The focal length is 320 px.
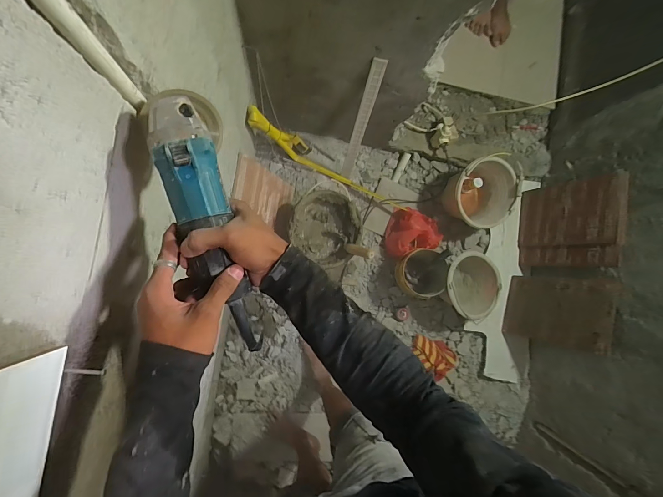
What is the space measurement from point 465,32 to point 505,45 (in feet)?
0.62

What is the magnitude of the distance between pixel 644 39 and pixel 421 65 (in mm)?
672

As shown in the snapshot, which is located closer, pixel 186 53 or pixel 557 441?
pixel 186 53

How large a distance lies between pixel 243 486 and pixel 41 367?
125.3 cm

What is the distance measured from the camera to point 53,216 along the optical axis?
29.2 centimetres

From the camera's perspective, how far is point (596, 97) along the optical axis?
114.3 centimetres

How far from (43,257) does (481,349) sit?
1.42 meters

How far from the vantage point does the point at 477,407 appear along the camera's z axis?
53.22 inches

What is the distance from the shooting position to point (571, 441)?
1089 millimetres

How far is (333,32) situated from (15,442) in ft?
2.85

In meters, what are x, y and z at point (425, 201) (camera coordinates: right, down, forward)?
(0.419, -0.208, 1.437)

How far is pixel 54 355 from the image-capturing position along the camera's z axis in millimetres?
289

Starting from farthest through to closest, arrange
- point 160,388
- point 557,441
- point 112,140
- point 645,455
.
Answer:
point 557,441
point 645,455
point 112,140
point 160,388

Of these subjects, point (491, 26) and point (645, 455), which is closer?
point (645, 455)

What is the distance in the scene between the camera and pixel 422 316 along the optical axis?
1.35 m

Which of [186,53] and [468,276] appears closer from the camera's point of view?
[186,53]

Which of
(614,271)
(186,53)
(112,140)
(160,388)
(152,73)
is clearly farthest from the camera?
(614,271)

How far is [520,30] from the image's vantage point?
1.33 metres

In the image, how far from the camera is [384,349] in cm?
37.1

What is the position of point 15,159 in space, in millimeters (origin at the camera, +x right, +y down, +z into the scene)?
(-242, -68, 247)

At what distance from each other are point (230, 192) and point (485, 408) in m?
1.31

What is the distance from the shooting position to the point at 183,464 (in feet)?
0.99

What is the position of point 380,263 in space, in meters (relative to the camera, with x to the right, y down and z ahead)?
(0.208, 0.063, 1.369)
